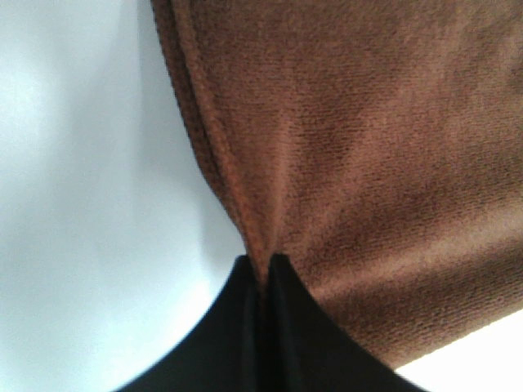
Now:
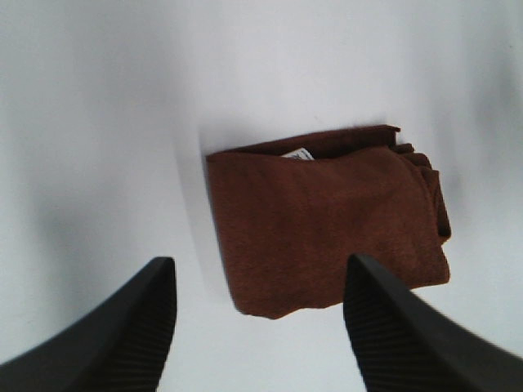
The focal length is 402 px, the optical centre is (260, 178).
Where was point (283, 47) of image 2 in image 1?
out of view
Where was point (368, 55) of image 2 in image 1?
out of view
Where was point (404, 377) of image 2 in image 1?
on the gripper
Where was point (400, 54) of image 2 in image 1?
out of view
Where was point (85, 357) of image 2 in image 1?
on the gripper
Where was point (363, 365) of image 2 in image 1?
on the gripper
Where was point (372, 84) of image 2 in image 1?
out of view
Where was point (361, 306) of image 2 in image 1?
on the gripper
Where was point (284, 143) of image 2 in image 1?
out of view
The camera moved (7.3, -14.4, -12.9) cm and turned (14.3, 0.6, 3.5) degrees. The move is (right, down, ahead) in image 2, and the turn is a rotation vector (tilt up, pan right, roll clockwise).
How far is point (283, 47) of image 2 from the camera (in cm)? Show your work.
In image 1: out of view, so can't triangulate
Depth: about 30.3 cm
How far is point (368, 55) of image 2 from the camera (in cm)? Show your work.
In image 1: out of view, so can't triangulate
Depth: about 33.2 cm
